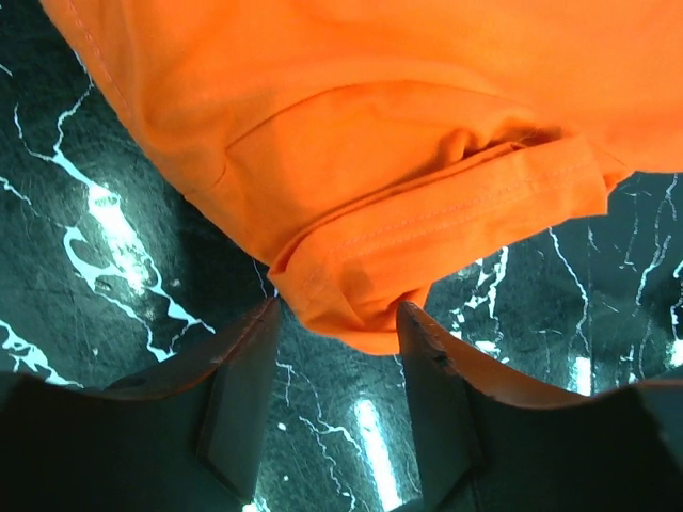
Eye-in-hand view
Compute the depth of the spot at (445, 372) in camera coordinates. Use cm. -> 8.6 centimeters
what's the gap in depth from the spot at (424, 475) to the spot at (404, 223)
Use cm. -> 6.1 centimeters
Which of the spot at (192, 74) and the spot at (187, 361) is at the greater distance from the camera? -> the spot at (192, 74)
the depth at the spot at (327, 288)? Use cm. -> 15.6 centimeters
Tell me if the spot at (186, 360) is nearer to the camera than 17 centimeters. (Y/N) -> Y
